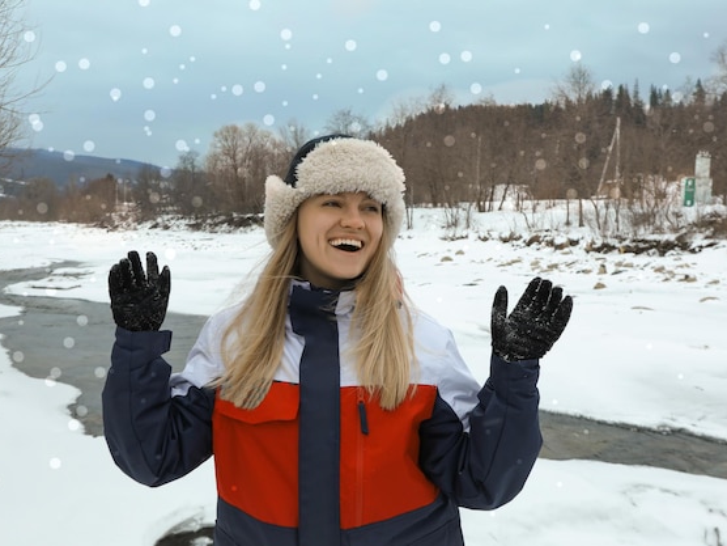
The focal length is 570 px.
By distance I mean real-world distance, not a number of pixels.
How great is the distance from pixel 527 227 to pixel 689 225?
685 cm

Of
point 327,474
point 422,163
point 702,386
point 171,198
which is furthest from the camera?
point 171,198

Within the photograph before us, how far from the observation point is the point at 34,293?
13714 millimetres

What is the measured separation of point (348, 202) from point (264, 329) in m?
0.43

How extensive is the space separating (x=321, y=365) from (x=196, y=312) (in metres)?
9.89

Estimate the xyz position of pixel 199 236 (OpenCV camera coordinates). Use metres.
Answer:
(-10.75, -2.40, 37.41)

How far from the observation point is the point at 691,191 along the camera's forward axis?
70.6 ft

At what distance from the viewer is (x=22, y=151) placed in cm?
1054

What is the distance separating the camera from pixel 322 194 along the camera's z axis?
1637mm

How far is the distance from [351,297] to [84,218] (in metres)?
77.0

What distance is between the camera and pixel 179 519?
3.21 metres

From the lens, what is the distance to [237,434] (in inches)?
57.8

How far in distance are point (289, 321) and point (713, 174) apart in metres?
27.6

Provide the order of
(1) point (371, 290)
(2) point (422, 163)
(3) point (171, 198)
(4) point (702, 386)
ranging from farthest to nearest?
(3) point (171, 198) → (2) point (422, 163) → (4) point (702, 386) → (1) point (371, 290)

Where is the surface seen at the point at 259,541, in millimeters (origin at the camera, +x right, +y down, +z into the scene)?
(-254, 654, 1398)

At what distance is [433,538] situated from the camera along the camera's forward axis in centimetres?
149

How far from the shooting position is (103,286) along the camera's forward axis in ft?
49.1

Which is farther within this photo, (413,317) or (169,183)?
(169,183)

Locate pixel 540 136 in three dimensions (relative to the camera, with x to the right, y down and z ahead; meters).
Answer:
(11.06, -8.50, 36.17)

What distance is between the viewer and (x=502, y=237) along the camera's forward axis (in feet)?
74.9

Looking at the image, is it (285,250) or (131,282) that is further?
(285,250)

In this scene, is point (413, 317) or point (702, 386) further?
point (702, 386)

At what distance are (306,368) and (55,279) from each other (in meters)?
18.1
